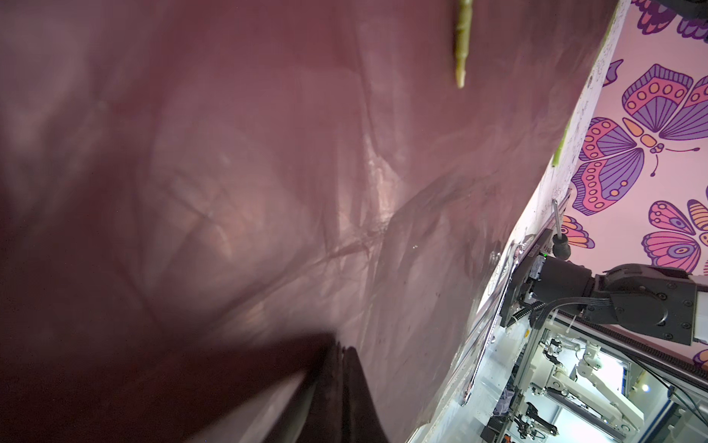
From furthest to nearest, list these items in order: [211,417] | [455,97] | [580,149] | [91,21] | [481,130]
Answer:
[580,149] → [481,130] → [455,97] → [211,417] → [91,21]

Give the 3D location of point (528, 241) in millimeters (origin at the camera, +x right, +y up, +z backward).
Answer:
(235, -25, -359)

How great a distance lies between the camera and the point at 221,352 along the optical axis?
6.3 centimetres

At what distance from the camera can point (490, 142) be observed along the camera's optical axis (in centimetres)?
13.4

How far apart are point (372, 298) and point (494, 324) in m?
0.313

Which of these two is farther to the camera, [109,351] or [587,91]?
[587,91]

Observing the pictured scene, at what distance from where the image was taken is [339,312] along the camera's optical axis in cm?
9.2

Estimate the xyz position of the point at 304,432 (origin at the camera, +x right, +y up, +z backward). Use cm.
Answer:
(-1.2, -4.8, -6.3)

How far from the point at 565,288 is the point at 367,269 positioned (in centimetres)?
38.7

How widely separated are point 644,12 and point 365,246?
2.284 ft

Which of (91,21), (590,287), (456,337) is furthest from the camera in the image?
(590,287)

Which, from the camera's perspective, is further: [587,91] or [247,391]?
[587,91]

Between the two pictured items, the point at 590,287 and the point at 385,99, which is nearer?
the point at 385,99

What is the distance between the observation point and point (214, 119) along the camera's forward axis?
0.147 ft

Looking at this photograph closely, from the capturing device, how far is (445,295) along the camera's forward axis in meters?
0.165

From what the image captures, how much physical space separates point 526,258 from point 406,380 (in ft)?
0.989

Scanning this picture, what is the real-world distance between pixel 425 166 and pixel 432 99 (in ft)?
0.072

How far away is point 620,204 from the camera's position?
1.773 ft

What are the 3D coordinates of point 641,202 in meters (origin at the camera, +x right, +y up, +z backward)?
(0.550, 0.035, -0.521)

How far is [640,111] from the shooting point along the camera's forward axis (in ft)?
1.603

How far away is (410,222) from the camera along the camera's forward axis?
0.342 feet

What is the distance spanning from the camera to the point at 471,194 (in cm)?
14.0
